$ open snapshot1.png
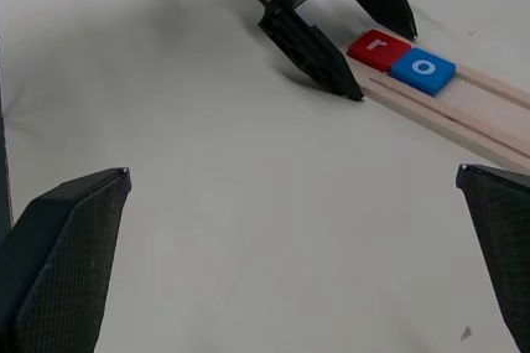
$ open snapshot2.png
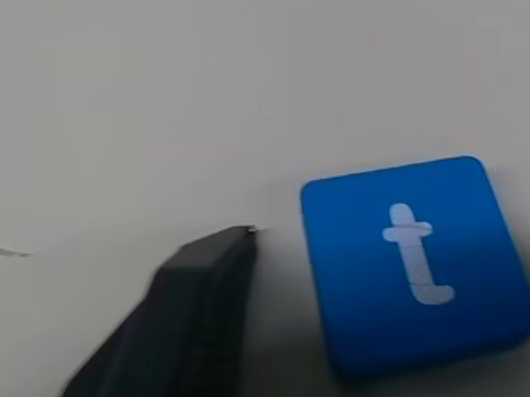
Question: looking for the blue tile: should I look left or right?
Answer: right

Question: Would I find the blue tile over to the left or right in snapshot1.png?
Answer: right

